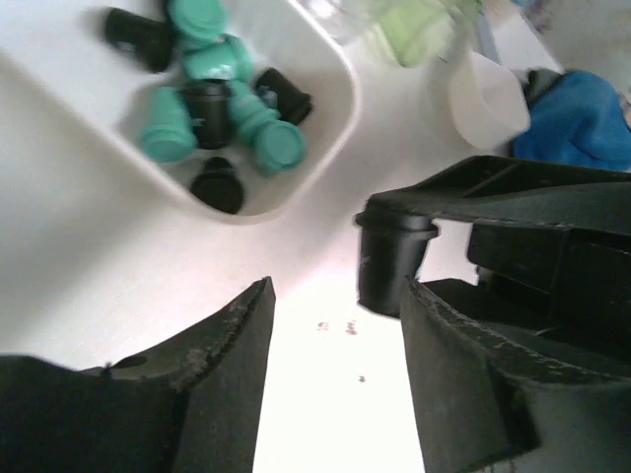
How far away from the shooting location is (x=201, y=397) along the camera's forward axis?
0.226 ft

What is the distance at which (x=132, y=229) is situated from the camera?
0.260 metres

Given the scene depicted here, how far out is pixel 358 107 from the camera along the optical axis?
0.913 feet

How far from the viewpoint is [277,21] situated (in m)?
0.284

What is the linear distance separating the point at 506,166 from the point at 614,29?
510 millimetres

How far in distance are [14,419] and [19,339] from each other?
0.806ft

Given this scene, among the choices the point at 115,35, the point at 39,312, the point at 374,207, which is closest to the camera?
the point at 374,207

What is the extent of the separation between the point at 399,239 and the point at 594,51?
59.5 cm

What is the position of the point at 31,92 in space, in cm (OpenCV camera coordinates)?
(-18.4, -9.4, 24.6)

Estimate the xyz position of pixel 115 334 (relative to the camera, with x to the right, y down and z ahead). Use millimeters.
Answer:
(-129, 62, 246)

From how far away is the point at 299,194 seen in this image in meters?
0.246

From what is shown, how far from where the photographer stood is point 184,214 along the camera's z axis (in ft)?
0.906

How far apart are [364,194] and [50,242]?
238 millimetres

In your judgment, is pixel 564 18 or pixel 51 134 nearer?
pixel 51 134

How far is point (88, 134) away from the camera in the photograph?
0.256 metres

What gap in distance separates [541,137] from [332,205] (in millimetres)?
255

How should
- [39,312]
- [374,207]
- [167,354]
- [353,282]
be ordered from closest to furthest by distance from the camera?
[167,354] < [374,207] < [39,312] < [353,282]

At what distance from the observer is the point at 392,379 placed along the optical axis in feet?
1.084

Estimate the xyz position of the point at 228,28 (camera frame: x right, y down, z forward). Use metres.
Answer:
(-0.071, -0.168, 0.306)

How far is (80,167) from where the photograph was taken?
25.2cm

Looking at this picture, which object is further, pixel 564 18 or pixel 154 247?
pixel 564 18

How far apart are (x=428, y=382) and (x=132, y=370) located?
7.5cm
